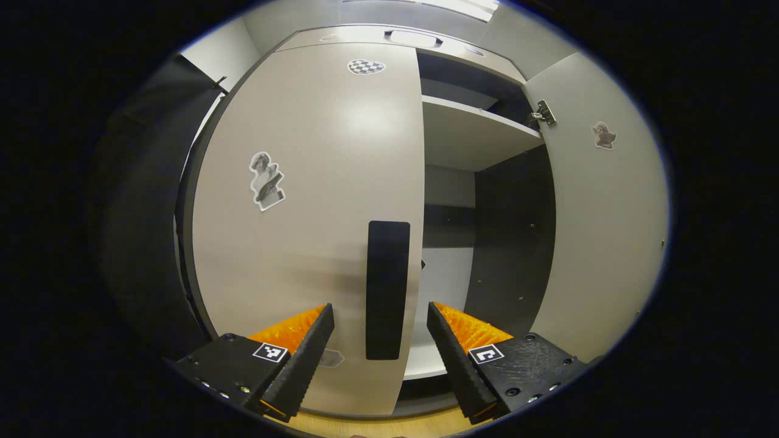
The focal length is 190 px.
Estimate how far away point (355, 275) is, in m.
0.154
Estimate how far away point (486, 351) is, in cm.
6.3
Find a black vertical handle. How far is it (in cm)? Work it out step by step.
Position in the image: (387, 233)
Edges: (365, 289), (405, 291)
Size in the image = √((405 − 365)² + (291 − 289)²) = 40 px
Real size ≈ 2.8 cm
Depth = focal length × real size ÷ size in the image = 190 × 2.8 ÷ 40 = 13.3 cm
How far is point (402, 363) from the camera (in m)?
0.157
